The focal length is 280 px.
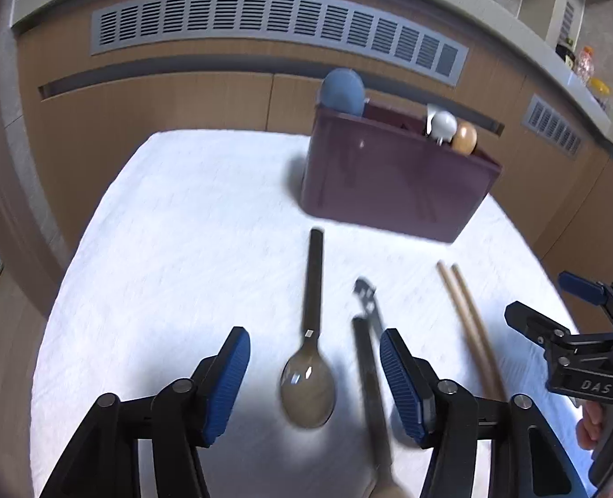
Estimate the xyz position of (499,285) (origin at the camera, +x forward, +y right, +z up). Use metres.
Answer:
(0.246, 0.211, -0.038)

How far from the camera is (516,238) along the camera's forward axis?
0.327 meters

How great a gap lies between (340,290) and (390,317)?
0.044m

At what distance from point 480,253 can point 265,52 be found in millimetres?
387

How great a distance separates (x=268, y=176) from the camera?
0.988 ft

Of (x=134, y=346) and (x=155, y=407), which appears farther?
(x=134, y=346)

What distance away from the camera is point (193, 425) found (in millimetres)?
60

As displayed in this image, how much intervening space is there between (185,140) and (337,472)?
0.399 metres

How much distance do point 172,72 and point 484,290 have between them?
499 mm

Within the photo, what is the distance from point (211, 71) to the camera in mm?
325

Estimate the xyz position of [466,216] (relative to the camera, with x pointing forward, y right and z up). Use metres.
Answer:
(0.248, 0.165, 0.035)

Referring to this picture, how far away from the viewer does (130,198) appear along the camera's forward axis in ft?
0.761

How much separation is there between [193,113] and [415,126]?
1.045ft

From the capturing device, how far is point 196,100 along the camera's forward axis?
349 mm

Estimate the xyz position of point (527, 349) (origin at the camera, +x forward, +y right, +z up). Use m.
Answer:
(0.189, 0.215, -0.096)

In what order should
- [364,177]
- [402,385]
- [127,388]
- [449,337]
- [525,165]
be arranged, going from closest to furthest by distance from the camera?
[402,385] < [127,388] < [449,337] < [364,177] < [525,165]

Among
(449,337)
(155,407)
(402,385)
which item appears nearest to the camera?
(155,407)

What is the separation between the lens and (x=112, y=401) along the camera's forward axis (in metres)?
0.059

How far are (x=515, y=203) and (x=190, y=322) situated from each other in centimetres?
74.0

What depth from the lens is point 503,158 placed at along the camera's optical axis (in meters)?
0.455

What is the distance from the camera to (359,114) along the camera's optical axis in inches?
7.50

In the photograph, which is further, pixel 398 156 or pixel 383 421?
pixel 398 156
